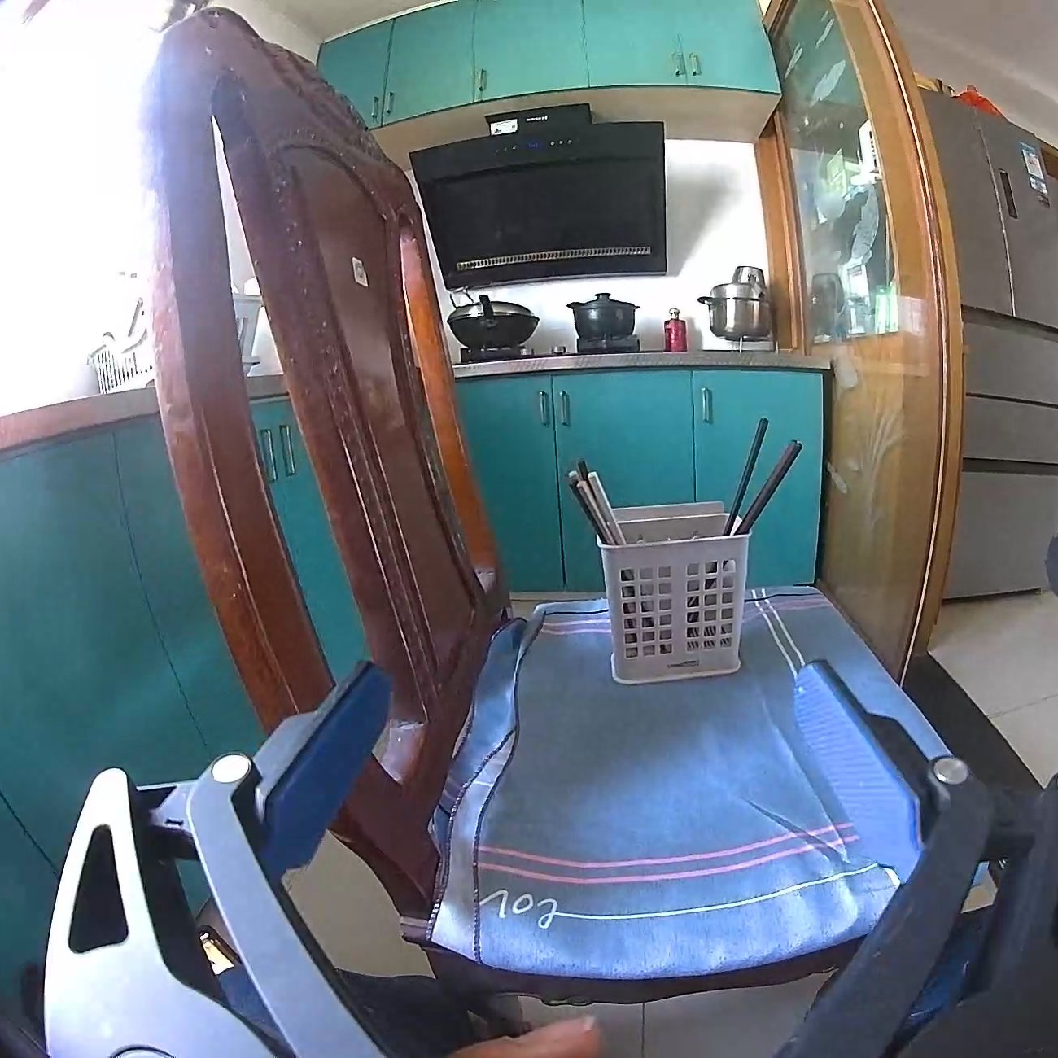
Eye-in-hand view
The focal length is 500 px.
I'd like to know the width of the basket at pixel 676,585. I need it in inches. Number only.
5.3
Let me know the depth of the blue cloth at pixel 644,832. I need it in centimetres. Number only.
30.6
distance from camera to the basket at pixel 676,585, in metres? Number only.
0.468
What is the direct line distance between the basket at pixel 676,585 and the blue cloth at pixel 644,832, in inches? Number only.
9.1
